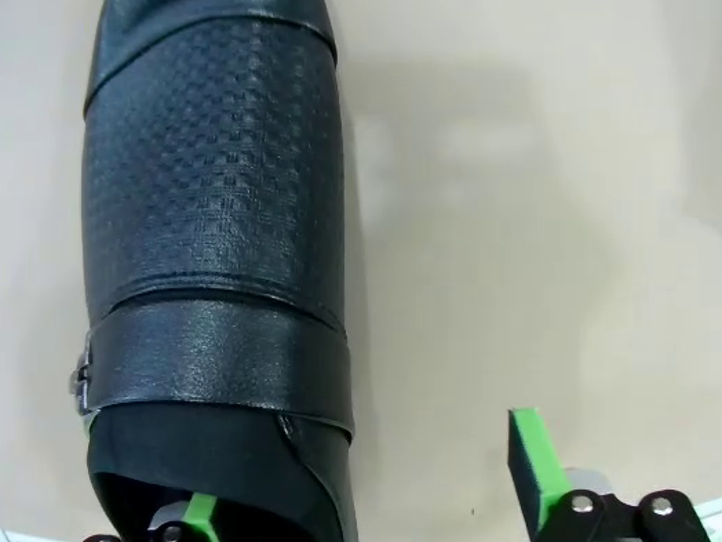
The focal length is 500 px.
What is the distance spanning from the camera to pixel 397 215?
0.178 meters

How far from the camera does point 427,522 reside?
21.6 cm

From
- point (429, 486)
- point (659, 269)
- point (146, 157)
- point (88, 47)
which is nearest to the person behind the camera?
point (146, 157)

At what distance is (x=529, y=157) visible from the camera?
0.563 ft

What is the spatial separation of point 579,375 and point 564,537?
12.5 centimetres

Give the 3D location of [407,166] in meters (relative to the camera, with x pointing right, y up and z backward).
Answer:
(0.016, 0.037, -0.173)

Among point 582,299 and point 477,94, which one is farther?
point 582,299

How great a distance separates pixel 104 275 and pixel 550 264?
152 millimetres

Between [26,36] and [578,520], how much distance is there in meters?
0.245

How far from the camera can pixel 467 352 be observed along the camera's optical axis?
19.2 centimetres

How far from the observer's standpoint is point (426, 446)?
0.670 feet

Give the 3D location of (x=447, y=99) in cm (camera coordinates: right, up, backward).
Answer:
(3.0, 6.0, -16.7)

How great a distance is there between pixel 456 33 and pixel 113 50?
0.371 ft

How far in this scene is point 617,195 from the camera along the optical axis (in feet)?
0.572

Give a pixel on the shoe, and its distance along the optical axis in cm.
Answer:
(214, 229), 10.9 cm

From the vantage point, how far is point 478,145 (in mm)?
171

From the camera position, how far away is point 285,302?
10.9 centimetres

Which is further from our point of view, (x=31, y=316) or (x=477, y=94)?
(x=31, y=316)
